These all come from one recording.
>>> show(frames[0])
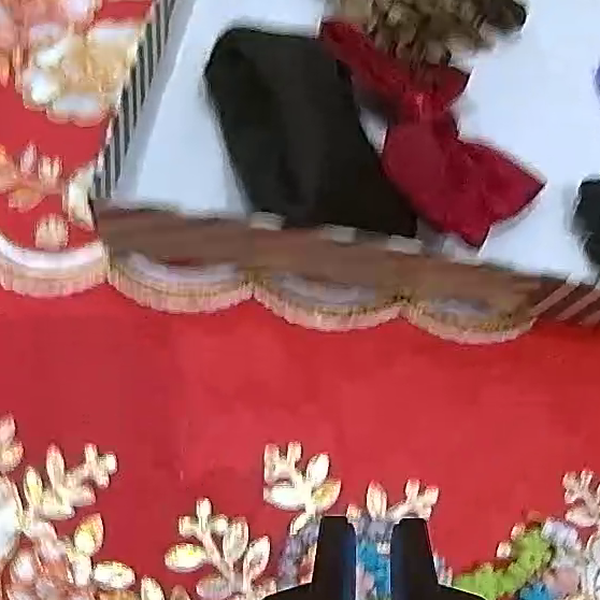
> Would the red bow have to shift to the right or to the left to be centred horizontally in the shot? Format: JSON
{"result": "left"}
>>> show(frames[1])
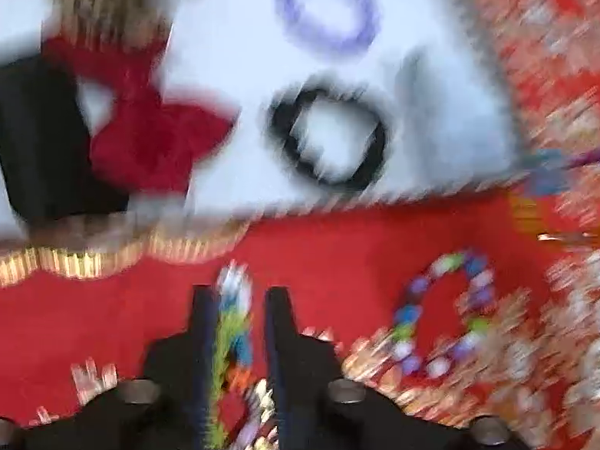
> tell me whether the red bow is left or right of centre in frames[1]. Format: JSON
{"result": "left"}
